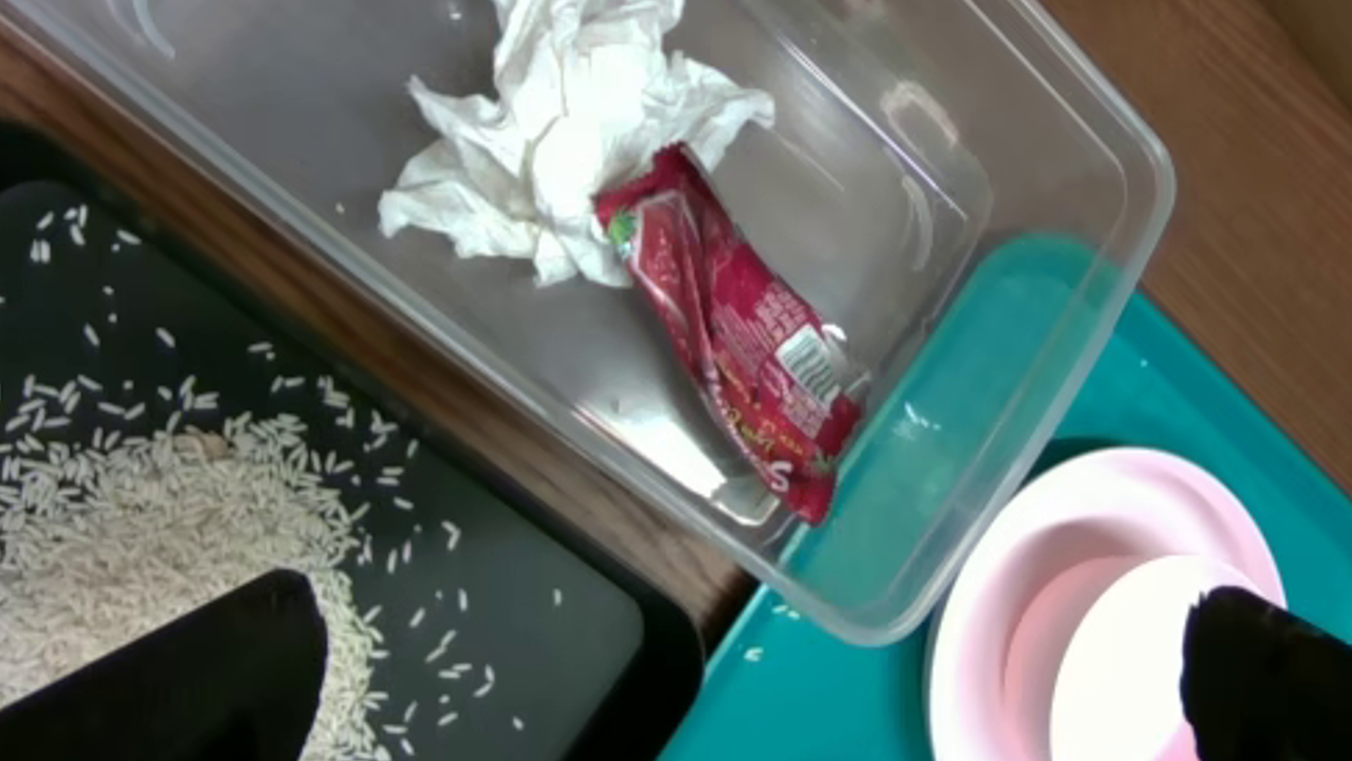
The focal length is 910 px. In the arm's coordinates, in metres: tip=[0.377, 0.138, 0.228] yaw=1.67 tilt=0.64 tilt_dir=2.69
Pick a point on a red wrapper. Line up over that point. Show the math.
Red wrapper: at (745, 329)
Going straight down, the gripper lands at: (510, 450)
Offset right in the image ≈ 0.073 m
Offset up in the image ≈ 0.042 m
Image right, in the arm's axes = (cos(yaw), sin(yaw)) = (cos(1.67), sin(1.67)) = (-0.099, 0.995)
Image up, in the arm's axes = (-sin(yaw), cos(yaw)) = (-0.995, -0.099)
Move = offset right × image right + offset up × image up = 0.073 × (-0.099, 0.995) + 0.042 × (-0.995, -0.099) = (-0.049, 0.068) m
Target = tip + move = (0.377, 0.138) + (-0.049, 0.068) = (0.328, 0.206) m
Distance to move = √((-0.049)² + 0.068²) = 0.084 m
Lined up before the move (within 0.02 m)? 0.084 ≥ 0.02, so no
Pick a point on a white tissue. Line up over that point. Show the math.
White tissue: at (598, 101)
Going straight down, the gripper lands at: (510, 450)
Offset right in the image ≈ 0.017 m
Offset up in the image ≈ 0.110 m
Image right, in the arm's axes = (cos(yaw), sin(yaw)) = (cos(1.67), sin(1.67)) = (-0.099, 0.995)
Image up, in the arm's axes = (-sin(yaw), cos(yaw)) = (-0.995, -0.099)
Move = offset right × image right + offset up × image up = 0.017 × (-0.099, 0.995) + 0.110 × (-0.995, -0.099) = (-0.111, 0.006) m
Target = tip + move = (0.377, 0.138) + (-0.111, 0.006) = (0.266, 0.144) m
Distance to move = √((-0.111)² + 0.006²) = 0.111 m
Lined up before the move (within 0.02 m)? 0.111 ≥ 0.02, so no
